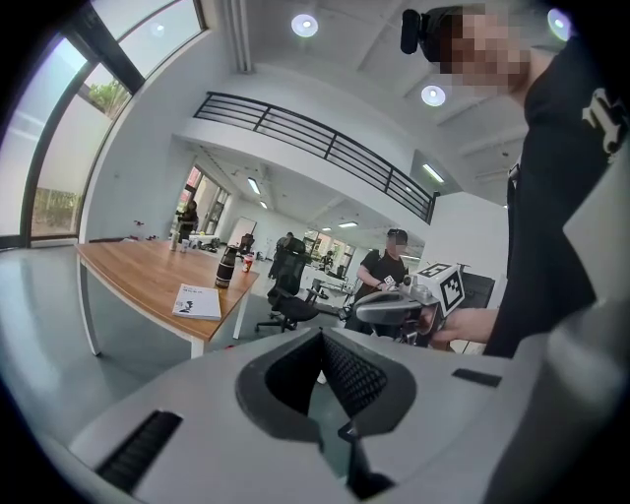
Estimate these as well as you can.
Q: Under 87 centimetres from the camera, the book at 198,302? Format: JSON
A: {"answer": true}
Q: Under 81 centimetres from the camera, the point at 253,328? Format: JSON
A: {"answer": false}
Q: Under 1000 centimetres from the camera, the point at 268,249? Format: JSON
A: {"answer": true}
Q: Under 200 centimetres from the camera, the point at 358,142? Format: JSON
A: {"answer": false}
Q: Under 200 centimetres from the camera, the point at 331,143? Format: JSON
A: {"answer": false}
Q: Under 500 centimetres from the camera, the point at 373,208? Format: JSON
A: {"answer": true}
